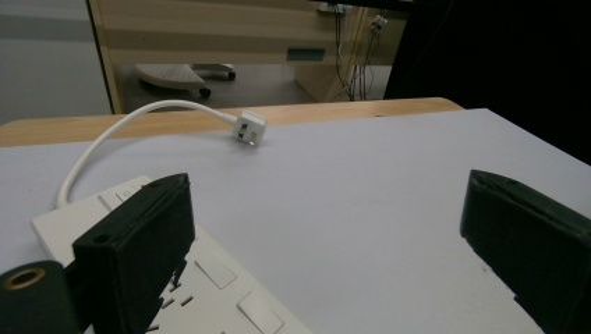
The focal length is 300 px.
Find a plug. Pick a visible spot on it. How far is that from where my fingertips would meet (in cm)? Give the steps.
Where the fingertips would meet: at (321, 187), depth ≈ 11.4 cm
Plug: at (248, 124), depth ≈ 35.8 cm
Ahead = object depth − fingertip depth = 35.8 − 11.4 = 24.4 cm
Right of the fingertips ≈ -6.5 cm
Down from the fingertips ≈ -5.8 cm
Total distance = √(ahead² + right² + down²) = √(24.4² + (-6.5)² + (-5.8)²) = 25.9 cm
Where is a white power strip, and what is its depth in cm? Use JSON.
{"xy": [220, 302], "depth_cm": 19.0}
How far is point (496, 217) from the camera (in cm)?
7.9
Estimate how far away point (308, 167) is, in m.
0.361
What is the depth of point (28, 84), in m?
1.138
